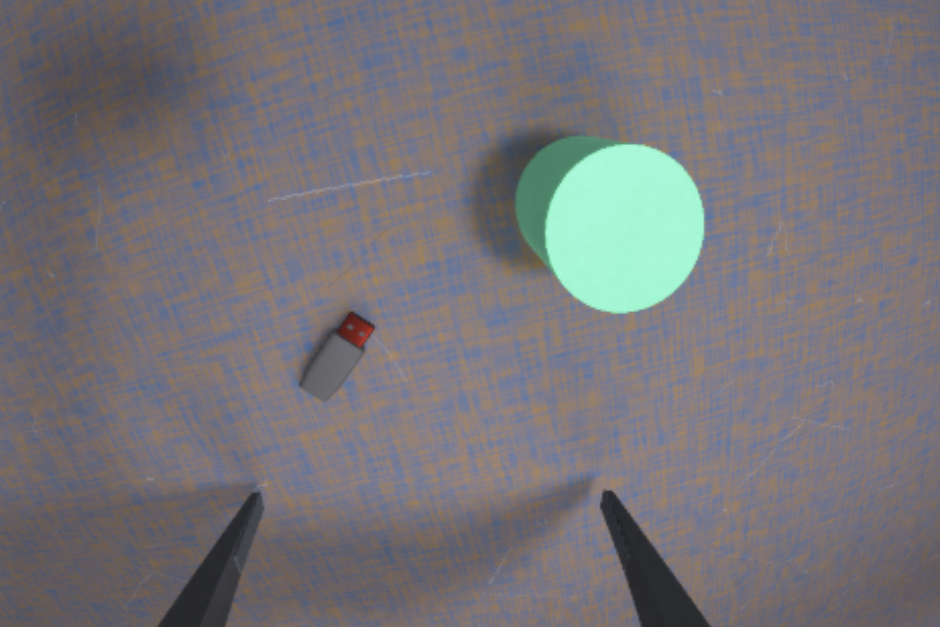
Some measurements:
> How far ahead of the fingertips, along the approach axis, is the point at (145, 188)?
0.7cm
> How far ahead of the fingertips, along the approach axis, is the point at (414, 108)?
0.9cm
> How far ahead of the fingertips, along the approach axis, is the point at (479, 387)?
0.9cm
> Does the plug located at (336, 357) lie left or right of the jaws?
left
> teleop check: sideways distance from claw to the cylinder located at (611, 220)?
3.7cm to the right
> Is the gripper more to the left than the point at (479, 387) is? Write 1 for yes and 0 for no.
1
